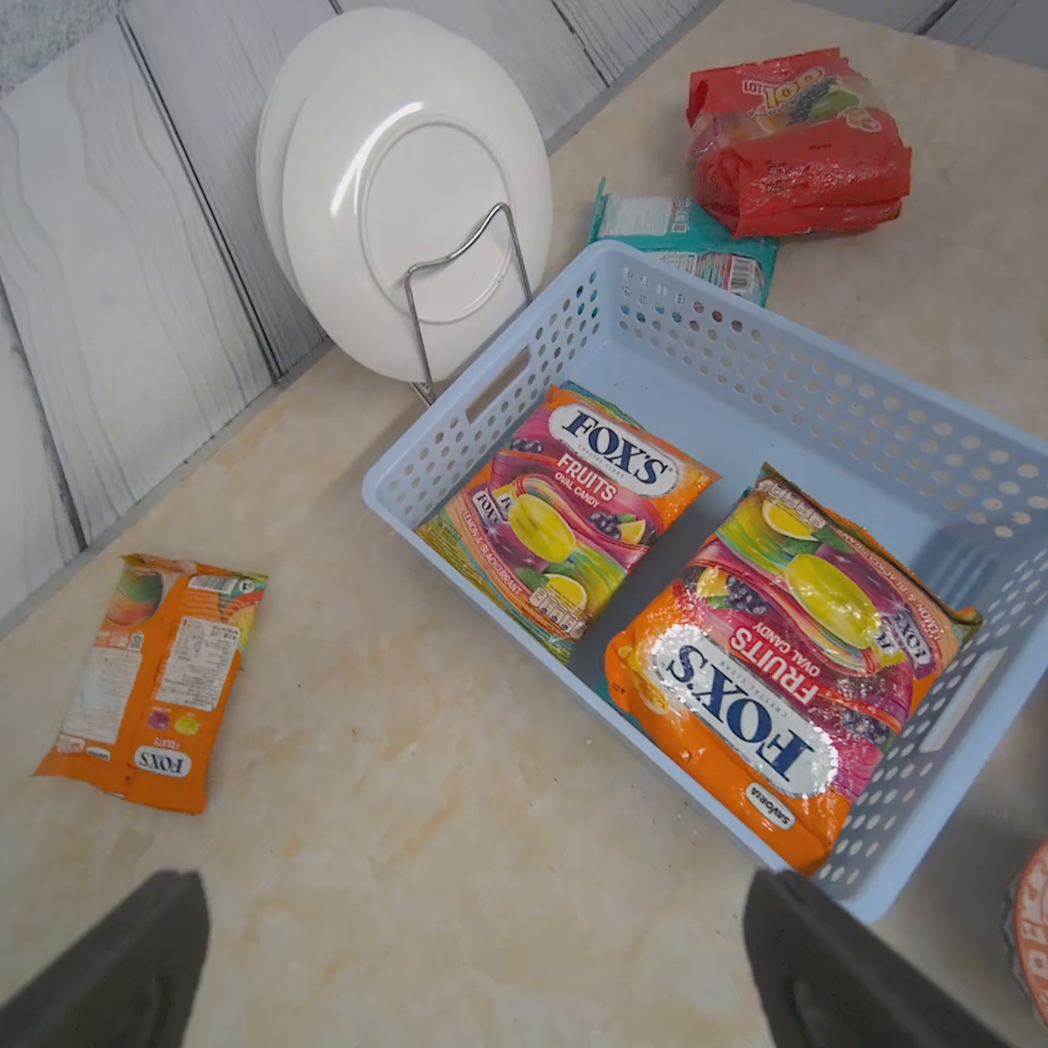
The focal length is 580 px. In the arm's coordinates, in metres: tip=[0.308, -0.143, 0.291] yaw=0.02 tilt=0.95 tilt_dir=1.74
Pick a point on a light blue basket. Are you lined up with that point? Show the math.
Light blue basket: pixel (1010, 521)
Where the gripper would land if lowered vertically: (553, 873)
Error right in the image ≈ 0.273 m
Error up in the image ≈ 0.168 m
Image right, in the arm's axes = (cos(yaw), sin(yaw)) = (cos(0.02), sin(0.02)) = (1.000, 0.020)
Image up, in the arm's axes = (-sin(yaw), cos(yaw)) = (-0.020, 1.000)
Move = error right × image right + error up × image up = 0.273 × (1.000, 0.020) + 0.168 × (-0.020, 1.000) = (0.270, 0.173) m
Goal = tip + move = (0.308, -0.143) + (0.270, 0.173) = (0.578, 0.030) m
Length of the move = √(0.270² + 0.173²) = 0.321 m
Lined up (within 0.02 m)? 0.321 ≥ 0.02, so no
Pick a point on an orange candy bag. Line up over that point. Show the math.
Orange candy bag: pixel (143, 718)
Where the gripper would land if lowered vertically: (553, 873)
Error right in the image ≈ -0.277 m
Error up in the image ≈ 0.091 m
Image right, in the arm's axes = (cos(yaw), sin(yaw)) = (cos(0.02), sin(0.02)) = (1.000, 0.020)
Image up, in the arm's axes = (-sin(yaw), cos(yaw)) = (-0.020, 1.000)
Move = error right × image right + error up × image up = -0.277 × (1.000, 0.020) + 0.091 × (-0.020, 1.000) = (-0.279, 0.085) m
Goal = tip + move = (0.308, -0.143) + (-0.279, 0.085) = (0.029, -0.058) m
Length of the move = √((-0.279)² + 0.085²) = 0.292 m
Lined up to begin with (within 0.02 m)? 0.292 ≥ 0.02, so no
